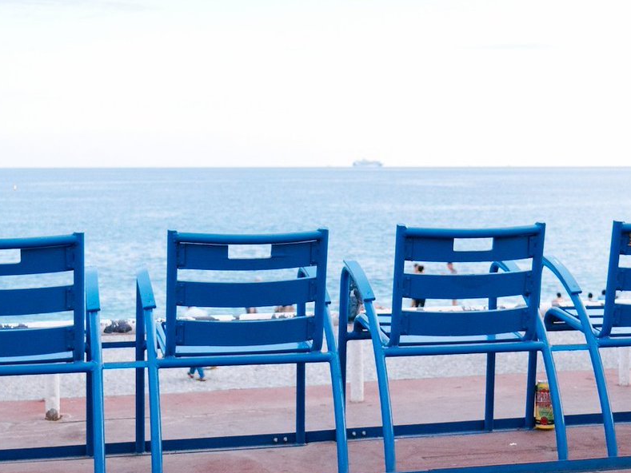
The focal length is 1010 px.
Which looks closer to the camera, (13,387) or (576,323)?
(576,323)

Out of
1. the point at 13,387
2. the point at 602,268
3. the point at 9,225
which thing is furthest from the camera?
the point at 9,225

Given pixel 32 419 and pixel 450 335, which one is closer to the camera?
pixel 450 335

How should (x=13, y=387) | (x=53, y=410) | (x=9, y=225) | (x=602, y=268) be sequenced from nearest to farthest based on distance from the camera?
(x=53, y=410) → (x=13, y=387) → (x=602, y=268) → (x=9, y=225)

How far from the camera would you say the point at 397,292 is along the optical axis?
149 inches

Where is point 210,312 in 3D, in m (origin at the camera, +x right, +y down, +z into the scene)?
(-2.12, 1.55, 20.38)

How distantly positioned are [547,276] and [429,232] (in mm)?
46039

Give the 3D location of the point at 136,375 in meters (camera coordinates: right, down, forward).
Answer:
(-0.72, 0.56, 4.06)

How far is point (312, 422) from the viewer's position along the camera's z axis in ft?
16.7

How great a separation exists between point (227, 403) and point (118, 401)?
64cm

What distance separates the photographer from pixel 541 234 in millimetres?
3871

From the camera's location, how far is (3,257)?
55.4 meters

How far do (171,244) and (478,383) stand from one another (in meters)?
3.06

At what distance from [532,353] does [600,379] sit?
602 millimetres

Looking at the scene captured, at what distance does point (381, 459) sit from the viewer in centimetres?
426

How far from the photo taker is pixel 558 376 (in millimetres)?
6136

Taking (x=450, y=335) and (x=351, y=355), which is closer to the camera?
(x=450, y=335)

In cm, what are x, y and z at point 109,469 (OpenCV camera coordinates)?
(-84, 95, 409)

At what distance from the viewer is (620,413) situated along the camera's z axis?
4784 mm

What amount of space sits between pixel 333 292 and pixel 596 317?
35782mm

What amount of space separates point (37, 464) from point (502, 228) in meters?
2.12

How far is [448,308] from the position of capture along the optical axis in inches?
163

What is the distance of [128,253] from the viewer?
57.1m
